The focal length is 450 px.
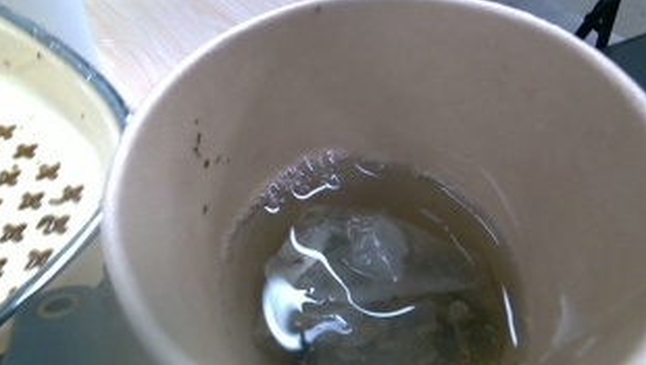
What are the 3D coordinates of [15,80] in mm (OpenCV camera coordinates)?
(-107, -36, 156)

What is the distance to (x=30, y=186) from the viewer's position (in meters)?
0.137

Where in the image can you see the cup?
(403, 109)

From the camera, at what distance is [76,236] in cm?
12.6

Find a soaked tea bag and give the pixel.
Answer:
(371, 284)

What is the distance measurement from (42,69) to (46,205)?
45 mm

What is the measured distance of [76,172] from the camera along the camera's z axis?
141 millimetres

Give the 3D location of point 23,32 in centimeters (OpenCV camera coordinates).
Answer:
(-9.6, -4.8, 14.3)

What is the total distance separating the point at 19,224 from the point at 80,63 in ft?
0.164

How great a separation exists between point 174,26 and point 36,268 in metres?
0.291

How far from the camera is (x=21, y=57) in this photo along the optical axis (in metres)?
0.149

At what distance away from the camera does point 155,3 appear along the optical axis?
38.5 centimetres

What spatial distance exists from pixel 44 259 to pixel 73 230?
11 mm

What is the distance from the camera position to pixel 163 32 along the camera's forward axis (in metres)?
0.360

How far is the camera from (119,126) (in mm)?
126

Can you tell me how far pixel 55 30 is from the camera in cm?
25.1
